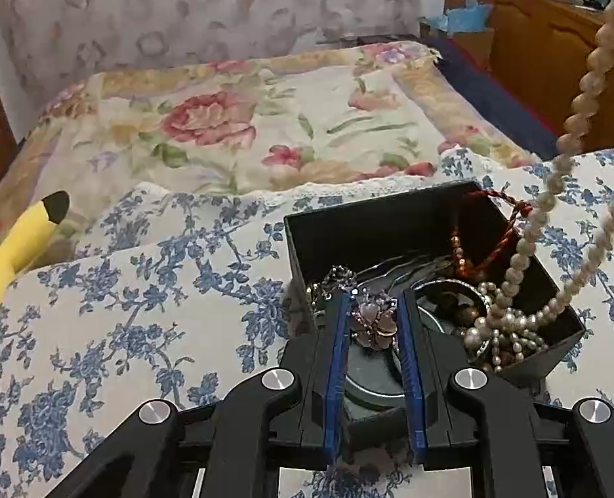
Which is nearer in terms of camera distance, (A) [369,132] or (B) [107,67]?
(A) [369,132]

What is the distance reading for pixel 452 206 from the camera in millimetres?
253

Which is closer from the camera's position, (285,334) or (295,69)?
(285,334)

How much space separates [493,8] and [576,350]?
1892 millimetres

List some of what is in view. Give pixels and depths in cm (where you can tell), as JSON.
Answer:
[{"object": "flower brooch", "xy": [372, 320], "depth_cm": 22.7}, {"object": "pearl strand", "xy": [591, 96]}]

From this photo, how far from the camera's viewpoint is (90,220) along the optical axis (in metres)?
0.703

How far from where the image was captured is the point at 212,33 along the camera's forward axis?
173.9 centimetres

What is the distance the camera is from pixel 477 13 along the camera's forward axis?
5.006ft

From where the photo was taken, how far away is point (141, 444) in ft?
0.211

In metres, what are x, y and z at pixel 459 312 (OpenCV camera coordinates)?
(0.090, 0.040, 0.229)

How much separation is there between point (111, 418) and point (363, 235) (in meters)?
0.197

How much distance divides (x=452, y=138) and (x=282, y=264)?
28.96 inches

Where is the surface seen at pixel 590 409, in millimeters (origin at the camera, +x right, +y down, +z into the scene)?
(53, 34, 60)

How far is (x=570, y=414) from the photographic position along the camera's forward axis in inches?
2.49

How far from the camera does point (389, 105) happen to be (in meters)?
0.996

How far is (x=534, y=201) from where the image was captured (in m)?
0.312

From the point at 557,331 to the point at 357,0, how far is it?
2055 mm

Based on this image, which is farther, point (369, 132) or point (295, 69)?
point (295, 69)
